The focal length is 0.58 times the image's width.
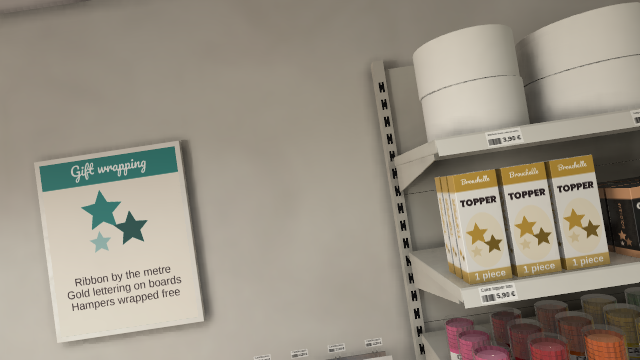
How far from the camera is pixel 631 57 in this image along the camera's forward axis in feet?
2.305

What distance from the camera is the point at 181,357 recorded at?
1.118 meters

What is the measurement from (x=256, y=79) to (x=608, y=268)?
95.8 centimetres

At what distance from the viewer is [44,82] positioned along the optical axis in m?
1.142

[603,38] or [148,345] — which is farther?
[148,345]

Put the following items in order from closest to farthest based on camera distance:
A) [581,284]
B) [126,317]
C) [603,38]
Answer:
[581,284] → [603,38] → [126,317]

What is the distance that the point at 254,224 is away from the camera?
1.127 m

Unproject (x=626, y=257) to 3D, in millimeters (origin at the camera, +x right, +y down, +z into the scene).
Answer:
(572, 145, 709)

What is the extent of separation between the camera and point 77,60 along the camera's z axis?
1.143 m

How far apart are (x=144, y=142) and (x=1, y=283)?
1.946ft

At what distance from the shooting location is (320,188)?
112.9 centimetres

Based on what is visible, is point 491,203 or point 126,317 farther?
point 126,317

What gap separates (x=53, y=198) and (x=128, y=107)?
1.115 ft

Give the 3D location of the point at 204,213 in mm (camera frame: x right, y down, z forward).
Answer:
(-343, 100, 1129)

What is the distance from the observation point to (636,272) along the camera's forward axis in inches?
26.23

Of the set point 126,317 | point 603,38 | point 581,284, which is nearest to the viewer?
point 581,284

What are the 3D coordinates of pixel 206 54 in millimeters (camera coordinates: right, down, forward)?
(-341, -377, 1142)

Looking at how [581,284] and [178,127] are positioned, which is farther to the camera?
[178,127]

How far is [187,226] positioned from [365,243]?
52.3cm

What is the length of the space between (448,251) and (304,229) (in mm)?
464

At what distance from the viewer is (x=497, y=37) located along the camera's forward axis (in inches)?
28.14

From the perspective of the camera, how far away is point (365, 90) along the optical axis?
1.137m

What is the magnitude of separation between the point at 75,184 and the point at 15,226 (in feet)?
0.760
